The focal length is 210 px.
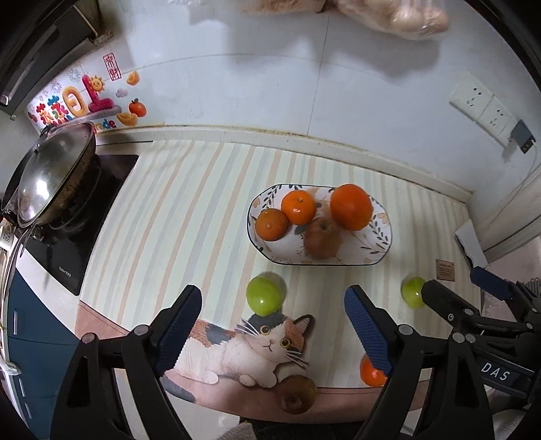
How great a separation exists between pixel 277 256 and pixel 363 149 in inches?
12.61

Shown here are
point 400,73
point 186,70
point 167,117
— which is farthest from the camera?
point 167,117

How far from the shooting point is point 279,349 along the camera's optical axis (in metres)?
0.295

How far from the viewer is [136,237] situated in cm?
36.5

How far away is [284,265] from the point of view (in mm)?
355

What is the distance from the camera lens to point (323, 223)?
1.039ft

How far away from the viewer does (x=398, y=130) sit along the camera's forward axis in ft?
1.137

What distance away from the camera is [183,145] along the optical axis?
472 millimetres

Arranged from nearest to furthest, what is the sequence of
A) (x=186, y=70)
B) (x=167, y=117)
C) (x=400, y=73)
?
1. (x=400, y=73)
2. (x=186, y=70)
3. (x=167, y=117)

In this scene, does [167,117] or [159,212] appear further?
[167,117]

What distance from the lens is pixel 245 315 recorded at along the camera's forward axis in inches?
12.49

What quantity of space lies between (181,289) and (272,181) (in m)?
0.279

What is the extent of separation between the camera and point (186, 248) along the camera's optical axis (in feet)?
1.187

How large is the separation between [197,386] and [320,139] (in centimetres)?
54.9

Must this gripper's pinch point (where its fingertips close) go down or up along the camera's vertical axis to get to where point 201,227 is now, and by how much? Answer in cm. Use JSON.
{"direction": "up", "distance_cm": 3.9}

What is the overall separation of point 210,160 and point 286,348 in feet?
1.381

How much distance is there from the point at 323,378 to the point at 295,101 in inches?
20.05

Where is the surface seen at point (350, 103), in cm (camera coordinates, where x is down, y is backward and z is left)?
(-24.4, -32.8, -15.1)

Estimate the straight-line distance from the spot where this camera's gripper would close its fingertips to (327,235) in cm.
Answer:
20.2

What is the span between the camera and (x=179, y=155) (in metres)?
0.456

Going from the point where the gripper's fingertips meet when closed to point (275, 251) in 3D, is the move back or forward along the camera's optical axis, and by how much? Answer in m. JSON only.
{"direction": "forward", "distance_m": 0.220}

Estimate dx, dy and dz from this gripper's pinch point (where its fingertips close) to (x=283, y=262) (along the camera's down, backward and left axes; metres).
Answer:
(0.018, -0.198, -0.018)

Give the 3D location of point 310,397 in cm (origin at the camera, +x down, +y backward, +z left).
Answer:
(23.9, -22.0, -5.4)

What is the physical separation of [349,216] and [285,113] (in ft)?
0.819

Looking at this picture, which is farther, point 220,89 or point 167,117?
point 167,117

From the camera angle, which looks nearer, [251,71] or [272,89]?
[251,71]

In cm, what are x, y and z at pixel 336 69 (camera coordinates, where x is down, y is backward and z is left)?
(-27.8, -26.9, -11.2)
